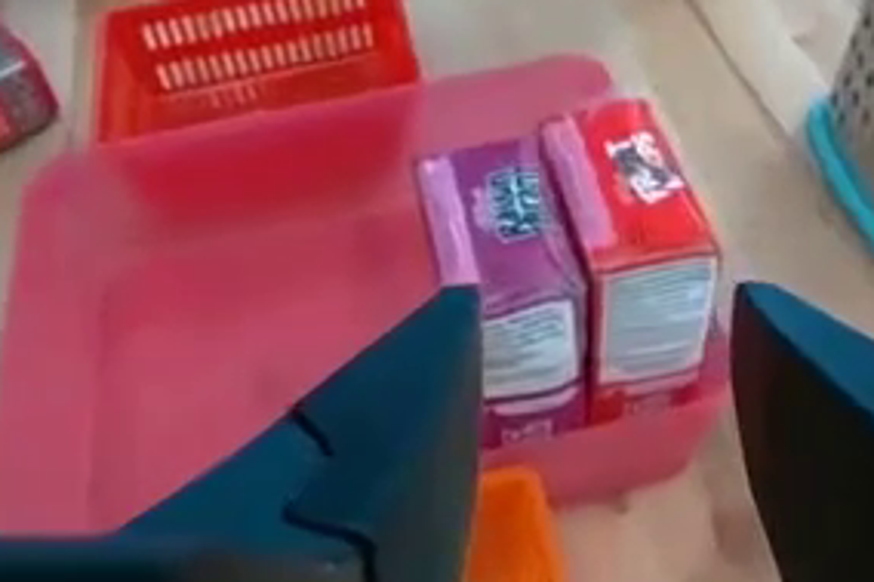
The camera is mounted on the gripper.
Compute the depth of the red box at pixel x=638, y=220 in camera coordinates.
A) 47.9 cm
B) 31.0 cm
B
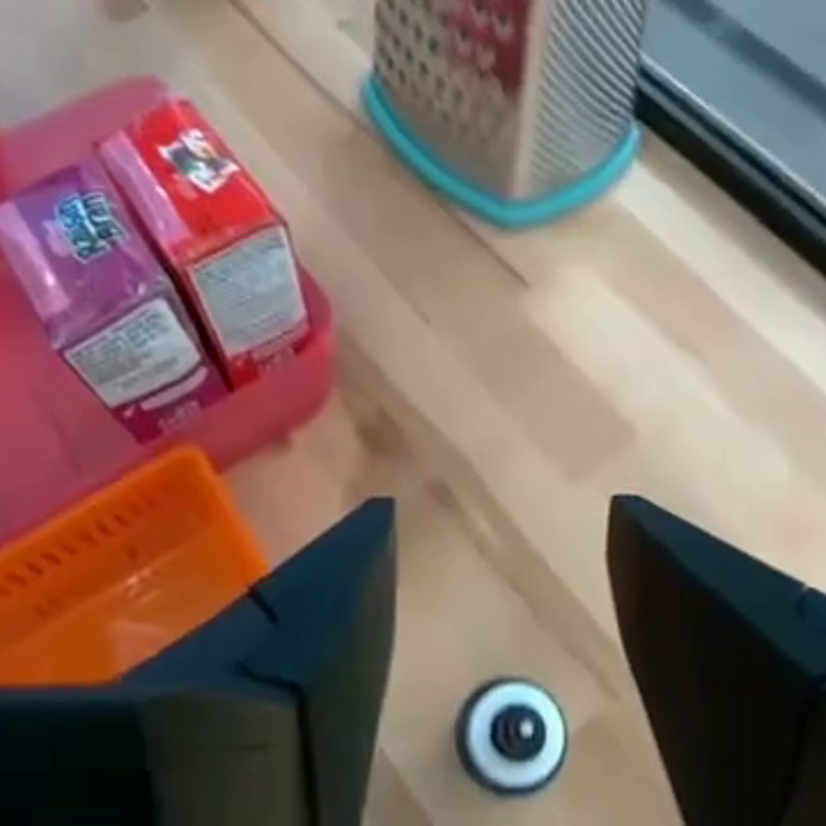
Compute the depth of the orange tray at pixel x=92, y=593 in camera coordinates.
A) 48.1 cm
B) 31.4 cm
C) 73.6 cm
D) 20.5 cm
B
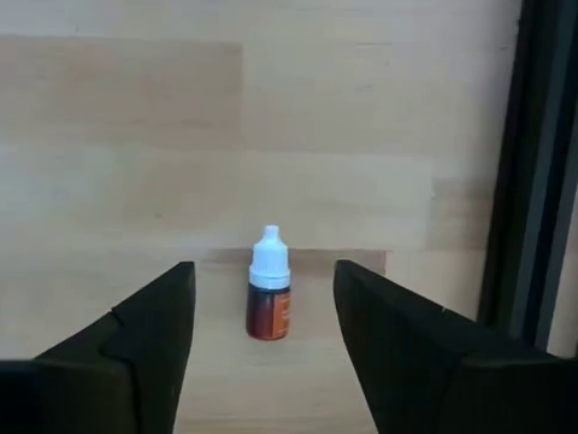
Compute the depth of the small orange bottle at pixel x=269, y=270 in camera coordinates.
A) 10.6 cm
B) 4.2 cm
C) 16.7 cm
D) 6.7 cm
C
